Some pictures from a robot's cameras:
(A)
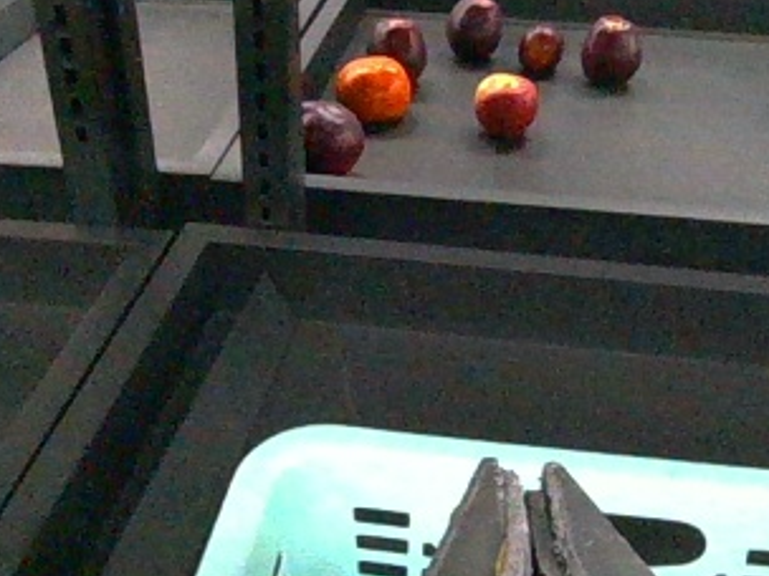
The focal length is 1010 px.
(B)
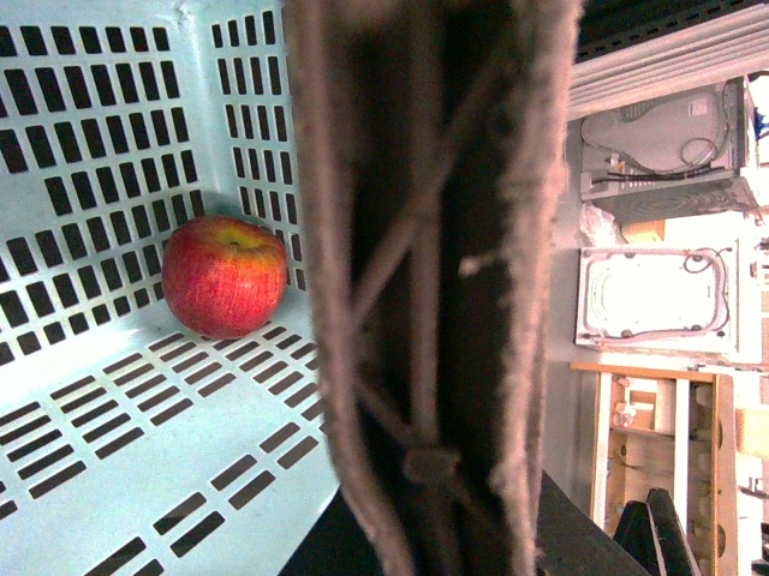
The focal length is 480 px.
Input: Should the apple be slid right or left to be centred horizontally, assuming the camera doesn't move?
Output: right
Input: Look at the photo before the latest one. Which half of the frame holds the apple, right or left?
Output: right
